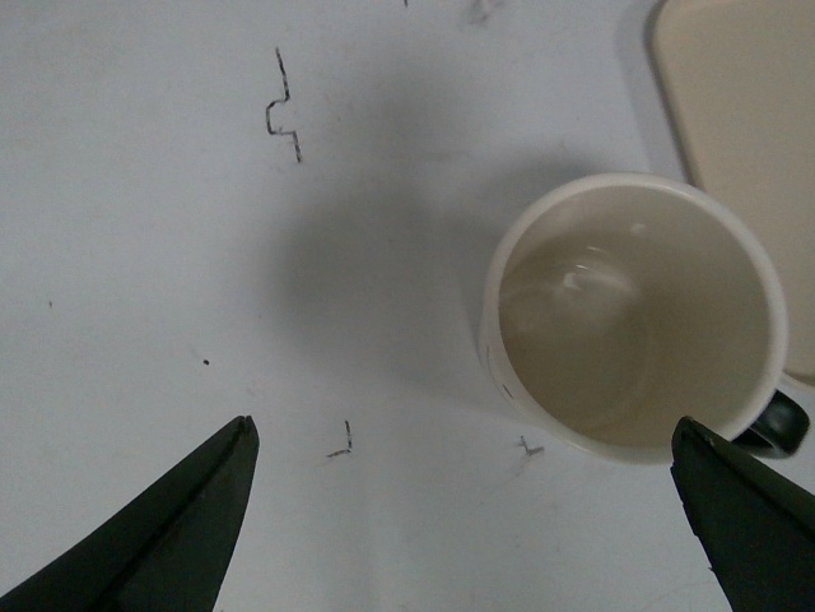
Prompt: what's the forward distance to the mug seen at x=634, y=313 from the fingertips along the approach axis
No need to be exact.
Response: Roughly 14 centimeters.

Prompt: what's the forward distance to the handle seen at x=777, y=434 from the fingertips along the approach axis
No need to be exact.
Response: Roughly 5 centimeters.

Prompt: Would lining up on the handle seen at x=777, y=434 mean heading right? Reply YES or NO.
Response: YES.

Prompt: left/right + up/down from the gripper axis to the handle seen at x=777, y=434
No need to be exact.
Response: Move the gripper 12 centimeters to the right and 5 centimeters down.

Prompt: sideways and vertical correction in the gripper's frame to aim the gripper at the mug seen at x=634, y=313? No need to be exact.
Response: To line the gripper up with the mug seen at x=634, y=313 in its own frame, it should move 10 centimeters to the right and 5 centimeters down.

